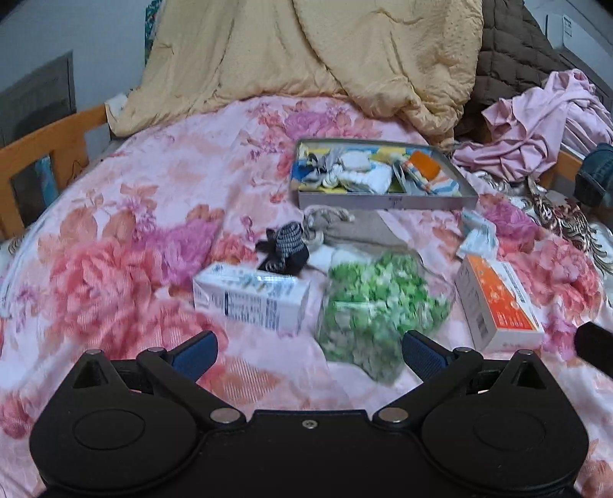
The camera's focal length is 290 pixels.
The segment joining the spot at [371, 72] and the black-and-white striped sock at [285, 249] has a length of 74.0 cm.
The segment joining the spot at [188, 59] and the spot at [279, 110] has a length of 48.5 cm.
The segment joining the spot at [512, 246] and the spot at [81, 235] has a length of 63.6 cm.
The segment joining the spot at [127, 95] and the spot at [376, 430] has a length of 93.9 cm.
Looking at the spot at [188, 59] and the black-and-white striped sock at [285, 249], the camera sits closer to the black-and-white striped sock at [285, 249].
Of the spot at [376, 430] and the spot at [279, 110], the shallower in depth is the spot at [376, 430].
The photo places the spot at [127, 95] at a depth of 60.3 cm.
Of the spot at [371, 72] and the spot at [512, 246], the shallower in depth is the spot at [512, 246].
